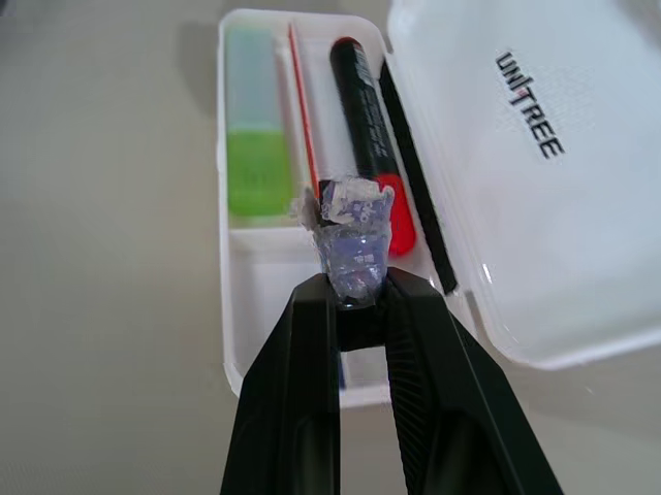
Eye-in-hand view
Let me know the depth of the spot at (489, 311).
approximately 15.4 centimeters
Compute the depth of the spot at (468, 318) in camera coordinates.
approximately 16.9 centimeters
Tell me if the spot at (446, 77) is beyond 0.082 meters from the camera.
yes
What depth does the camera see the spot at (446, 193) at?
approximately 18.1 centimeters
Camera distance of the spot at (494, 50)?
approximately 17.2 centimeters
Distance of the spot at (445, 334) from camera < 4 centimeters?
no
